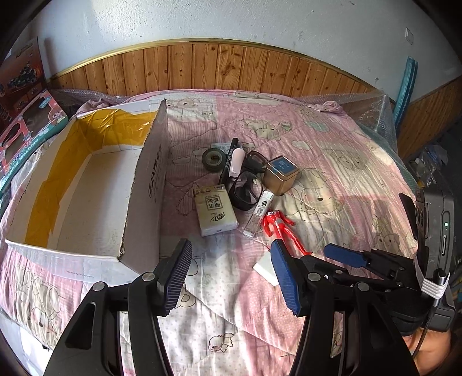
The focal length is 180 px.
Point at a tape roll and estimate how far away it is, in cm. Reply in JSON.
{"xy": [213, 157], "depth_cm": 35.9}
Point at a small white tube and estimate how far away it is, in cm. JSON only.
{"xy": [260, 211], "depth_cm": 27.8}
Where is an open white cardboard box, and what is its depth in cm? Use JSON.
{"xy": [150, 185], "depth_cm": 21.3}
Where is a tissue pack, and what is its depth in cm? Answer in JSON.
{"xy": [214, 209], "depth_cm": 26.2}
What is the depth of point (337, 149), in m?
0.47
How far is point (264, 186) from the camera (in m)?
0.34
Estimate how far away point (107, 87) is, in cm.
49.4
